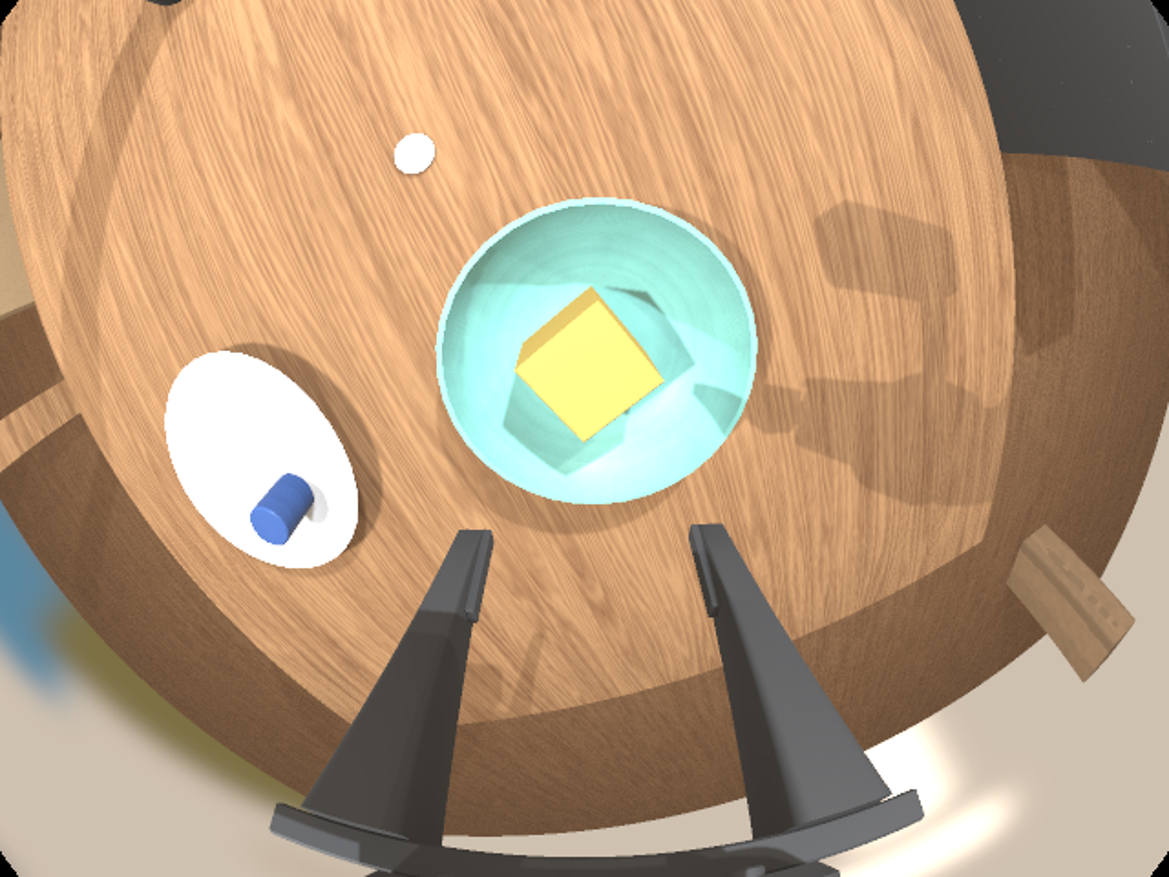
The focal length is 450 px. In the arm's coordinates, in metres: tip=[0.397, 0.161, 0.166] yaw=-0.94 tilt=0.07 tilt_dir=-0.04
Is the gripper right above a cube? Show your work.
Cube: pixel (587, 366)
Going straight down, the gripper lands at: (576, 378)
Error right in the picture ≈ 0.005 m
Error up in the picture ≈ 0.005 m
Picture right, in the arm's axes = (cos(yaw), sin(yaw)) = (cos(-0.94), sin(-0.94)) = (0.590, -0.808)
Picture up, in the arm's axes = (-sin(yaw), cos(yaw)) = (0.808, 0.590)
Move = error right × picture right + error up × picture up = 0.005 × (0.590, -0.808) + 0.005 × (0.808, 0.590) = (0.007, -0.001) m
New position = tip + move = (0.397, 0.161) + (0.007, -0.001) = (0.404, 0.160) m
Length of the move = √(0.007² + (-0.001)²) = 0.007 m
Lined up (within 0.02 m)? 0.007 < 0.02, so yes
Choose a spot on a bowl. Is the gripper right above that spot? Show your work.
Bowl: pixel (654, 304)
Going straight down, the gripper lands at: (576, 378)
Error right in the picture ≈ 0.045 m
Error up in the picture ≈ 0.024 m
Picture right, in the arm's axes = (cos(yaw), sin(yaw)) = (cos(-0.94), sin(-0.94)) = (0.590, -0.808)
Picture up, in the arm's axes = (-sin(yaw), cos(yaw)) = (0.808, 0.590)
Move = error right × picture right + error up × picture up = 0.045 × (0.590, -0.808) + 0.024 × (0.808, 0.590) = (0.046, -0.022) m
New position = tip + move = (0.397, 0.161) + (0.046, -0.022) = (0.443, 0.139) m
Length of the move = √(0.046² + (-0.022)²) = 0.051 m
Lined up (within 0.02 m)? 0.051 ≥ 0.02, so no
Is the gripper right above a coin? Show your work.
Coin: pixel (415, 154)
Going straight down, the gripper lands at: (576, 378)
Error right in the picture ≈ -0.081 m
Error up in the picture ≈ 0.115 m
Picture right, in the arm's axes = (cos(yaw), sin(yaw)) = (cos(-0.94), sin(-0.94)) = (0.590, -0.808)
Picture up, in the arm's axes = (-sin(yaw), cos(yaw)) = (0.808, 0.590)
Move = error right × picture right + error up × picture up = -0.081 × (0.590, -0.808) + 0.115 × (0.808, 0.590) = (0.045, 0.133) m
New position = tip + move = (0.397, 0.161) + (0.045, 0.133) = (0.442, 0.294) m
Length of the move = √(0.045² + 0.133²) = 0.140 m
Lined up (within 0.02 m)? 0.140 ≥ 0.02, so no
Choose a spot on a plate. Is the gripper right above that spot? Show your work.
Plate: pixel (251, 448)
Going straight down, the gripper lands at: (576, 378)
Error right in the picture ≈ -0.238 m
Error up in the picture ≈ -0.054 m
Picture right, in the arm's axes = (cos(yaw), sin(yaw)) = (cos(-0.94), sin(-0.94)) = (0.590, -0.808)
Picture up, in the arm's axes = (-sin(yaw), cos(yaw)) = (0.808, 0.590)
Move = error right × picture right + error up × picture up = -0.238 × (0.590, -0.808) + (-0.054) × (0.808, 0.590) = (-0.184, 0.160) m
New position = tip + move = (0.397, 0.161) + (-0.184, 0.160) = (0.213, 0.321) m
Length of the move = √((-0.184)² + 0.160²) = 0.244 m
Lined up (within 0.02 m)? 0.244 ≥ 0.02, so no
